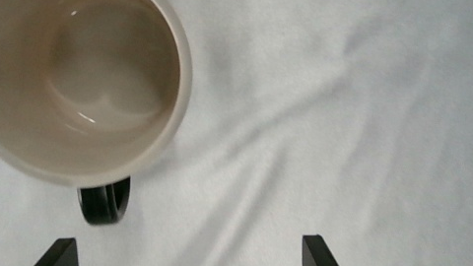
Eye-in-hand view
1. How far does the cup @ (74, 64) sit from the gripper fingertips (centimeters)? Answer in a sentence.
The distance from the fingertips to the cup @ (74, 64) is 12.2 cm.
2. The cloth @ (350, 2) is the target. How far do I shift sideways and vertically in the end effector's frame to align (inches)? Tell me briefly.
Move 3.8 in right and 4.5 in up.
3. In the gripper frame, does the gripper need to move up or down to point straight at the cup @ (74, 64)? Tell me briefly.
Shift up.
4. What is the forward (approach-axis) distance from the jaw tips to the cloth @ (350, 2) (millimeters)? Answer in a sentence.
Measured along the approach axis, the fingertips are short of the cloth @ (350, 2) by 90 mm.
